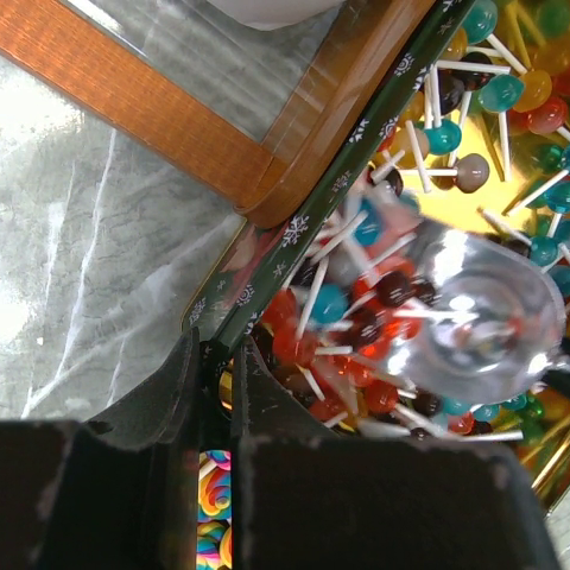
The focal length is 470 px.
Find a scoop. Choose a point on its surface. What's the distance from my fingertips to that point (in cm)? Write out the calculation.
Where the fingertips would meet: pixel (223, 343), depth ≈ 14.9 cm
Scoop: pixel (487, 359), depth ≈ 17.3 cm
Forward = object depth − fingertip depth = 17.3 − 14.9 = 2.4 cm
Right of the fingertips ≈ 9.8 cm
Down from the fingertips ≈ 0.9 cm
Total distance = √(forward² + right² + down²) = √(2.4² + 9.8² + 0.9²) = 10.1 cm
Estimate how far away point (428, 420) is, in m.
0.209
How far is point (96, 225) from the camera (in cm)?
16.4
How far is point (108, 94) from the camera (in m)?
0.132
